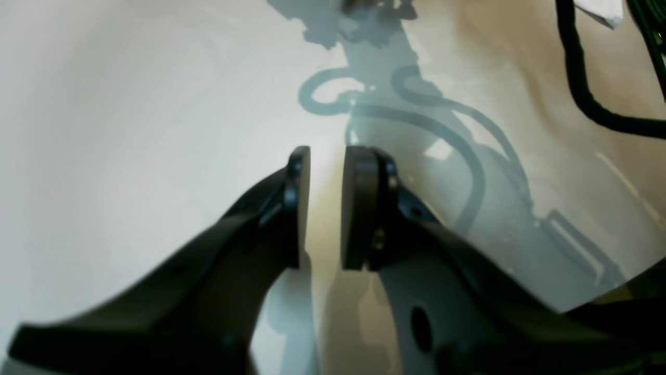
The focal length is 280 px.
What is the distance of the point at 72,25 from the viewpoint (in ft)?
0.616

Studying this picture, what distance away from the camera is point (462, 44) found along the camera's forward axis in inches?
8.81

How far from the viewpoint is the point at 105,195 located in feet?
0.530

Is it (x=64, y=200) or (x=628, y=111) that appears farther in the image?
(x=628, y=111)

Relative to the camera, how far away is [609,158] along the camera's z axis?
210 millimetres

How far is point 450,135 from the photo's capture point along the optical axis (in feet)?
0.652

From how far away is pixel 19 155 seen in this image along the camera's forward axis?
161 mm

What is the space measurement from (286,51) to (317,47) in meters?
0.023

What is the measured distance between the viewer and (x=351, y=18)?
8.60 inches

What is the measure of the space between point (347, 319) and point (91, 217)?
0.155 meters

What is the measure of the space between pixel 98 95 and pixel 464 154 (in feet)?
0.798

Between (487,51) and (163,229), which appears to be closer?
(163,229)

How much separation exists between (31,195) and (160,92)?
0.091m

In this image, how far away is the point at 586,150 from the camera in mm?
209

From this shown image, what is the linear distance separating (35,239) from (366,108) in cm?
20.7

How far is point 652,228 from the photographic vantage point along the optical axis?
0.198 metres

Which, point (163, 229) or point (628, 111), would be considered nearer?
point (163, 229)

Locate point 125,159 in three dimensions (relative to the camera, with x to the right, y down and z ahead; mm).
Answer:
(-128, -19, 168)

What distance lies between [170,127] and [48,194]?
74 millimetres

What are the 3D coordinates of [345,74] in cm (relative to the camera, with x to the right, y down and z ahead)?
(0.5, -8.3, 20.3)

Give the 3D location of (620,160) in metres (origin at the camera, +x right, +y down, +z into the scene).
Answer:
(0.214, -0.023, 0.211)
